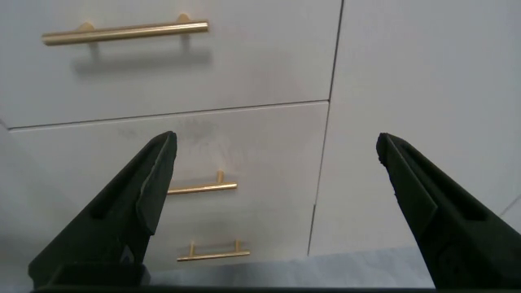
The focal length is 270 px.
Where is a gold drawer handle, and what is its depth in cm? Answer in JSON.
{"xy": [85, 35], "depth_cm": 24.4}
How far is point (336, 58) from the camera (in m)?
0.33
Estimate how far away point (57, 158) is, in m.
0.39
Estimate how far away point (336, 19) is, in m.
0.29
